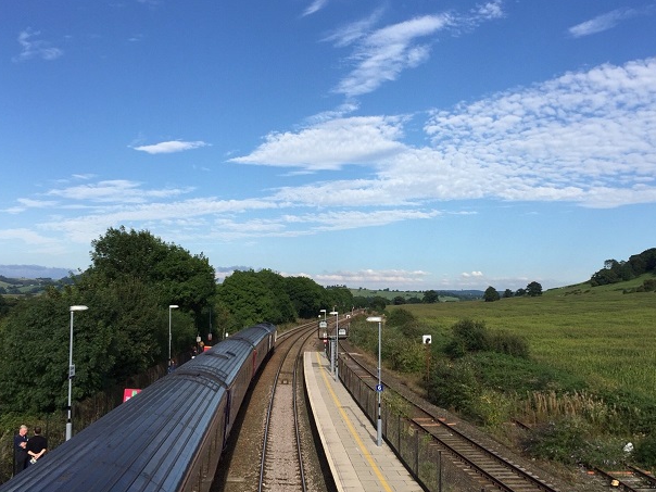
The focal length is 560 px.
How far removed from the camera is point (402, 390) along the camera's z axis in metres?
33.7

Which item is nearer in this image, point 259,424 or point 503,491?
point 503,491

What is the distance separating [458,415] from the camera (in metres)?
28.1

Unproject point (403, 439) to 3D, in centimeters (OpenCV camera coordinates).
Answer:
(280, 717, 2035)

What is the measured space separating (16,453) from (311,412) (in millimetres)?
15774

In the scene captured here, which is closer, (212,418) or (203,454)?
(203,454)

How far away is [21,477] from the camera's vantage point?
304 inches

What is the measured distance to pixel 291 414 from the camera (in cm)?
2741

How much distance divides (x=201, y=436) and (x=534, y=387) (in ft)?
73.4

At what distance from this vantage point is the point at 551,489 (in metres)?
15.5

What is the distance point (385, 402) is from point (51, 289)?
70.8ft

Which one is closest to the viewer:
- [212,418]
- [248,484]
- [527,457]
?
[212,418]

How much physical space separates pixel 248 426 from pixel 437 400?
11.8 m

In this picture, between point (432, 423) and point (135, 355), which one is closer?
point (432, 423)

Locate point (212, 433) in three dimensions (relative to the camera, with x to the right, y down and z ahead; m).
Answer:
(-2.79, 4.56, 13.50)

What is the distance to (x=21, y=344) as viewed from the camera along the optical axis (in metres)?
24.2

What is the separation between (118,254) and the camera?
5299cm

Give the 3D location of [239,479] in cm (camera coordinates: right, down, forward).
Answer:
(-273, 724, 1720)

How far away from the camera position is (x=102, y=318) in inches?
1103

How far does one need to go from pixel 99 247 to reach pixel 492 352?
3648 centimetres

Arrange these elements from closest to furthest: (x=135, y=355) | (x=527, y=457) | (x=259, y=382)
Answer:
(x=527, y=457) < (x=135, y=355) < (x=259, y=382)

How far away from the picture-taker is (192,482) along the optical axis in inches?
393

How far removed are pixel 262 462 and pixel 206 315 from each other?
45032 mm
